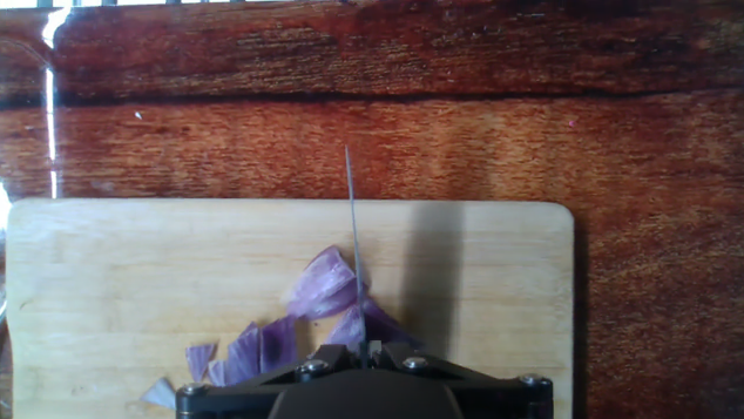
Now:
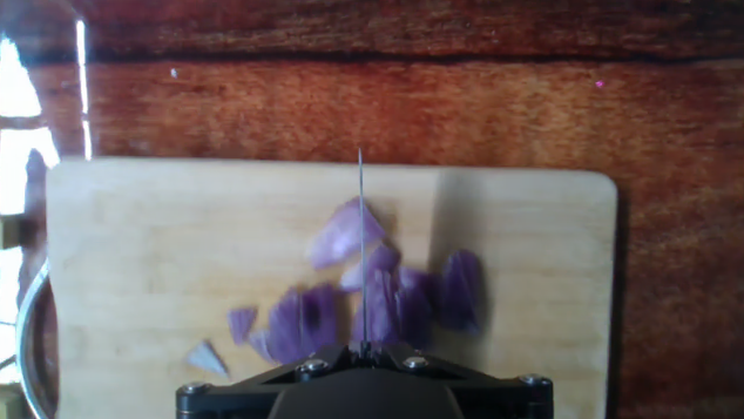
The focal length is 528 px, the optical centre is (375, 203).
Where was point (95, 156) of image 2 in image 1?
[59, 198]
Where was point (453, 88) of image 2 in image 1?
[412, 125]
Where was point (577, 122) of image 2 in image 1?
[533, 156]
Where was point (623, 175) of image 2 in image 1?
[580, 205]
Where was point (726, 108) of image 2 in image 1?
[676, 139]
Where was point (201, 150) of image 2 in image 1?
[164, 190]
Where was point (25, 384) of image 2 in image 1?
out of view
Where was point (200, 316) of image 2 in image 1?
[161, 357]
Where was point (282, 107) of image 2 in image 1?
[245, 146]
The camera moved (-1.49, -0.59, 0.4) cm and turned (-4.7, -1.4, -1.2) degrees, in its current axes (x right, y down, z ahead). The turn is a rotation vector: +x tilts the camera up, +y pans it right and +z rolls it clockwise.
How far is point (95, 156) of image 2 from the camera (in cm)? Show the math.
Same point in image 1: (59, 198)
Lens distortion: small
With the camera's turn undone = (59, 198) rotated by (4.7, 1.4, 1.2) degrees = (75, 148)
Parallax in x = 75 - 95 = -20 px
Pixels from centre = 75 - 375 = -300 px
Depth = (focal length * move right - pixels from centre * move ahead) / parallax = (528 * (-1.49) - (-300) * 0.4) / (-20) = (-786.72 - (-120)) / (-20) = -666.72 / (-20) = 33.3 cm
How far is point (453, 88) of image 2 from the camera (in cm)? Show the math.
Same point in image 1: (412, 125)
Lens distortion: small
With the camera's turn undone = (412, 125) rotated by (4.7, 1.4, 1.2) degrees = (428, 81)
Parallax in x = 428 - 453 = -25 px
Pixels from centre = 428 - 375 = 53 px
Depth = (focal length * move right - pixels from centre * move ahead) / parallax = (528 * (-1.49) - 53 * 0.4) / (-25) = (-786.72 - 21.2) / (-25) = -807.92 / (-25) = 32.3 cm
